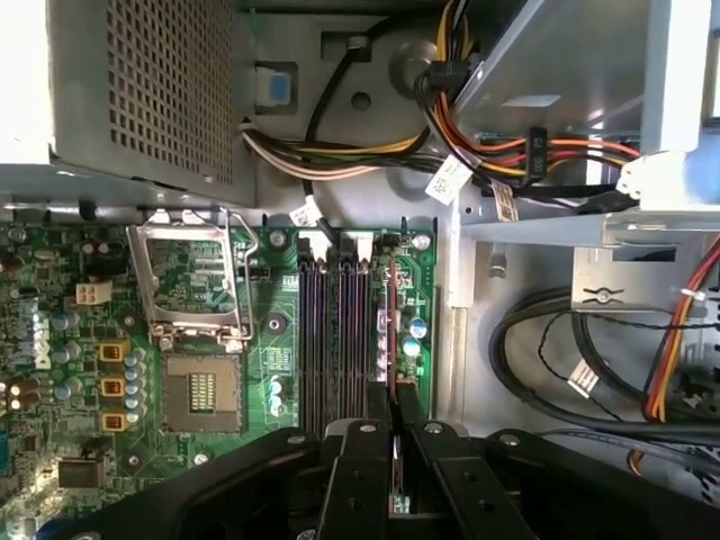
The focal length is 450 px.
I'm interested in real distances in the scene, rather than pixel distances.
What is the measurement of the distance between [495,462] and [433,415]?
134 millimetres

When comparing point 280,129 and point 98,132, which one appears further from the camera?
point 280,129

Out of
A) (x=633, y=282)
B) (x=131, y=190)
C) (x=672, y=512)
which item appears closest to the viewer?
(x=672, y=512)

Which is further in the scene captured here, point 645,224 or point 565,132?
point 565,132

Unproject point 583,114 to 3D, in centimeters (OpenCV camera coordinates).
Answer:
(8.9, -6.4, 17.6)

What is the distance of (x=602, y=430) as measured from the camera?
8.65 inches

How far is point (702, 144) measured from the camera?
0.076m

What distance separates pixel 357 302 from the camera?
21.9 cm

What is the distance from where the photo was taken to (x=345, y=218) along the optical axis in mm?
230

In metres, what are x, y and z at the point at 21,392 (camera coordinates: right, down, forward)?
(-0.175, 0.060, 0.227)

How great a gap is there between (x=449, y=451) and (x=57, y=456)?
0.229m

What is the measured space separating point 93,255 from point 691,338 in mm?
319

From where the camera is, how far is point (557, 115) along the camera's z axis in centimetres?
17.7

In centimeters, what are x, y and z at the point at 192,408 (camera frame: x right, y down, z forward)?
(-8.7, 6.9, 23.0)

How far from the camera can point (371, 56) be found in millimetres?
223

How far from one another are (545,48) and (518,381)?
17.1 cm

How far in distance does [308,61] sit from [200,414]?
189mm

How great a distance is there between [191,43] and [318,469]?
135 millimetres

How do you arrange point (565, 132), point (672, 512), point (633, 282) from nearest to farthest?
point (672, 512)
point (633, 282)
point (565, 132)

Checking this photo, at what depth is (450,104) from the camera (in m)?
0.178

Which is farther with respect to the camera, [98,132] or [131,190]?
[131,190]

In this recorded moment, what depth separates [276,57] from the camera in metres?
0.224

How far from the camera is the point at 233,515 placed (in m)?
0.093
